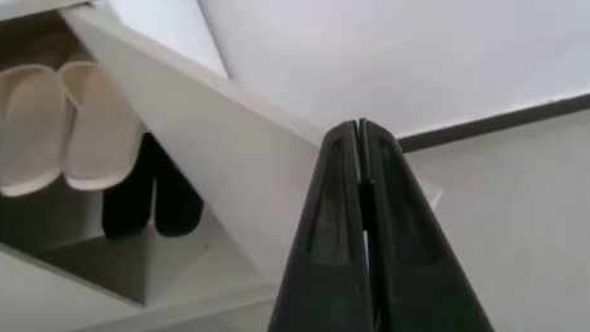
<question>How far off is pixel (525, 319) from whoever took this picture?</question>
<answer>~88.9 centimeters.</answer>
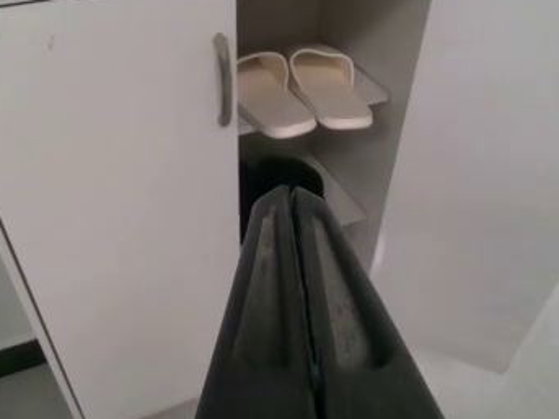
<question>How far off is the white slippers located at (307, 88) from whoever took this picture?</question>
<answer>~67.2 centimeters.</answer>
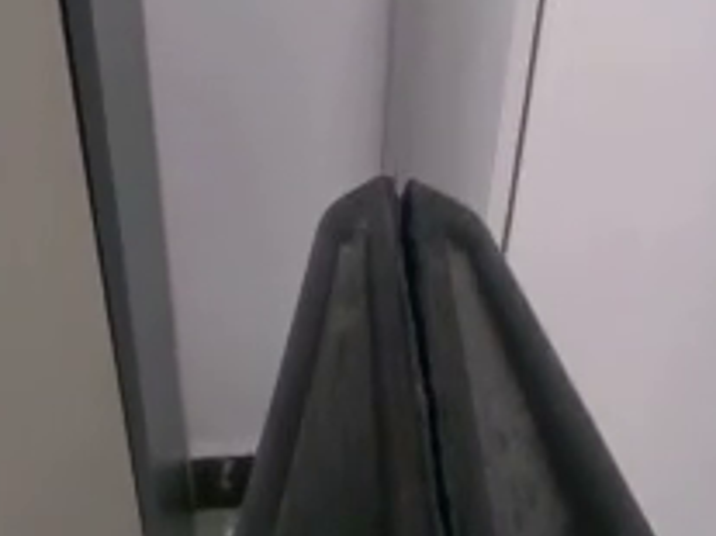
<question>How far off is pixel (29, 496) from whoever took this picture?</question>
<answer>~66.3 centimeters.</answer>
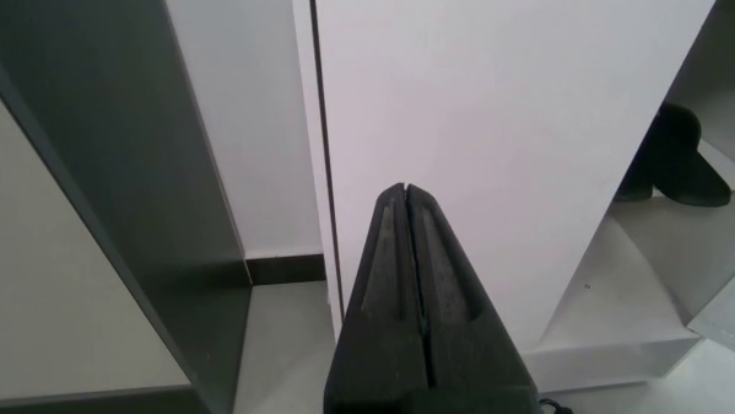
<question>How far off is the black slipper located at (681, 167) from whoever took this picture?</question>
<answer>~46.1 centimeters.</answer>
